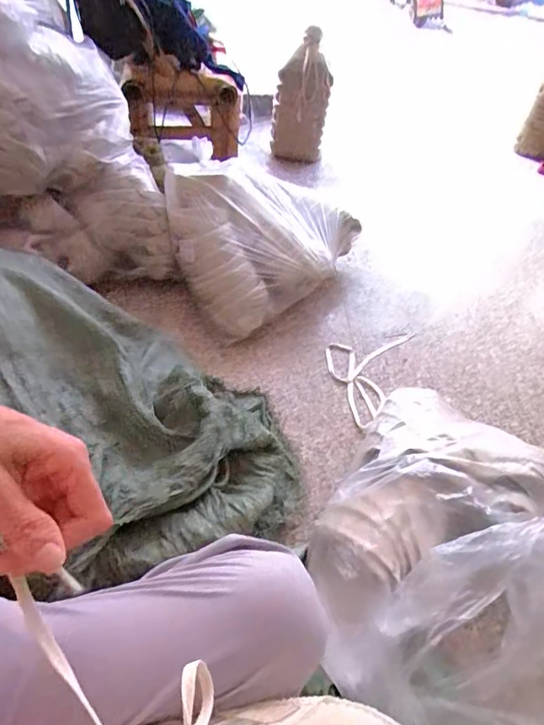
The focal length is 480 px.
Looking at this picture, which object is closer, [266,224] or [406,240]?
[266,224]

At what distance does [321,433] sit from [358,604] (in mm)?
365

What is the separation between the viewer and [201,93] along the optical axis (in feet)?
4.63

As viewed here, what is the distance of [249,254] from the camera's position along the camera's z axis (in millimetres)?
1099

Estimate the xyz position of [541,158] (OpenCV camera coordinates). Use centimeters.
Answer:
(108.8, -82.6, 193.4)

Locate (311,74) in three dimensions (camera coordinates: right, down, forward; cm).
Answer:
(12.9, -94.8, 157.2)

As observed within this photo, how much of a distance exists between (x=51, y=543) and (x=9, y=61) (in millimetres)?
901

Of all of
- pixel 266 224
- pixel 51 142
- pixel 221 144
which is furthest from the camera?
pixel 221 144

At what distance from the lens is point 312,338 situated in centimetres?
115.5

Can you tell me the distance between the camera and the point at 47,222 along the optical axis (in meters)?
1.03

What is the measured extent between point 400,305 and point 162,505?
81.9 centimetres

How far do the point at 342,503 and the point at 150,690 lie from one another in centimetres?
46.3

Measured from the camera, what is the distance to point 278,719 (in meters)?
0.31

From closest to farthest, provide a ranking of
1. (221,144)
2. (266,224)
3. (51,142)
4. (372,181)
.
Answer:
(51,142), (266,224), (221,144), (372,181)

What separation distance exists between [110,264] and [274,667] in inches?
38.61

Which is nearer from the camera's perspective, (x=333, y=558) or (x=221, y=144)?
(x=333, y=558)

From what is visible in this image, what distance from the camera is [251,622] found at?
0.33m

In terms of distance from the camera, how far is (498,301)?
1.29 meters

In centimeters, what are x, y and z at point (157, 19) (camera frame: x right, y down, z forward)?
(-28.2, -84.1, 117.3)

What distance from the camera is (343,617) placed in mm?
651

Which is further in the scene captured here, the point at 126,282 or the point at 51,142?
the point at 126,282

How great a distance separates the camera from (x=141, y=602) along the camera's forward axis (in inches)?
13.62

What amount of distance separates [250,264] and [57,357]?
1.520 ft
